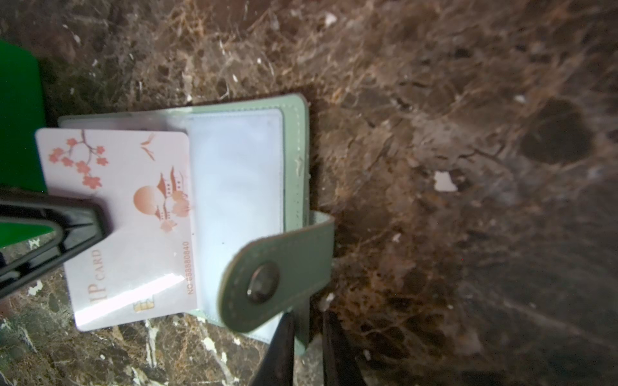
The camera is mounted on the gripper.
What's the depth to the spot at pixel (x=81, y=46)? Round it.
It's roughly 5 in from the lens.

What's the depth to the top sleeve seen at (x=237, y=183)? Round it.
It's roughly 4 in from the lens.

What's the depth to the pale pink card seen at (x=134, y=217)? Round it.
It's roughly 4 in from the lens.

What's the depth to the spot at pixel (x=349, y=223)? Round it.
It's roughly 3 in from the lens.

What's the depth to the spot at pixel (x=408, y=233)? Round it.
It's roughly 3 in from the lens.

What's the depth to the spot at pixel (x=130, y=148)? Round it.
It's roughly 4 in from the lens.

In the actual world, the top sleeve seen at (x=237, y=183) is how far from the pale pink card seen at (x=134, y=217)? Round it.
Close to 2 in.

